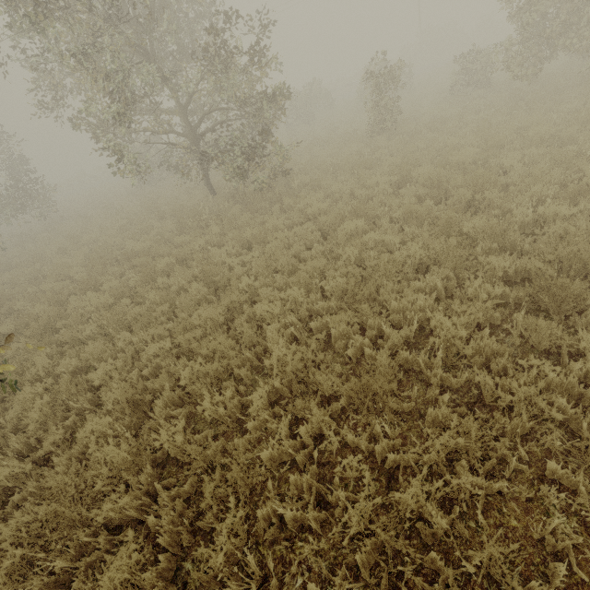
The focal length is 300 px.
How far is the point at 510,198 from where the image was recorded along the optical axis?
6.29 meters

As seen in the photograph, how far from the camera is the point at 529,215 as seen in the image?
5.58 m

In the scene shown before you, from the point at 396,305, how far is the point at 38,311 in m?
10.2

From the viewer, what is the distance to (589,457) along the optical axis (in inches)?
109

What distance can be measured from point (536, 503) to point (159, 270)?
896 cm

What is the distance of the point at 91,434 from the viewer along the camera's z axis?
429 centimetres

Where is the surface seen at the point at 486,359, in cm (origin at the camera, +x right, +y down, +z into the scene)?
(252, 86, 389)

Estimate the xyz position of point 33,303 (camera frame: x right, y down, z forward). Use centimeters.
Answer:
(-887, 30, 1002)

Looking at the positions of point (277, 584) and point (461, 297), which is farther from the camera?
point (461, 297)

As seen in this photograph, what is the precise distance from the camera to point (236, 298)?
614cm

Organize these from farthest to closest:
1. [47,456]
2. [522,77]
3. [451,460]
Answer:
[522,77] → [47,456] → [451,460]

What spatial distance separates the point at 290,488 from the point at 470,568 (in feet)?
5.54

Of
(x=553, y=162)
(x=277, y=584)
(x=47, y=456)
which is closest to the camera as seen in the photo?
(x=277, y=584)

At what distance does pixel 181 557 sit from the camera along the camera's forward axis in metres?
3.21

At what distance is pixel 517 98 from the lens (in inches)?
483

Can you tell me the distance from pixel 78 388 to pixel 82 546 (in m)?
2.77

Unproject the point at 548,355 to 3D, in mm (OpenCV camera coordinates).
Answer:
(3234, 772, 3770)

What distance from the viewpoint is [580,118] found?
8062 millimetres

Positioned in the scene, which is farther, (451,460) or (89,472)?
(89,472)

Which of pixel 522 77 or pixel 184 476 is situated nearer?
pixel 184 476

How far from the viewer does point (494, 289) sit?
15.2ft

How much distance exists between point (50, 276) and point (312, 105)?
2470cm
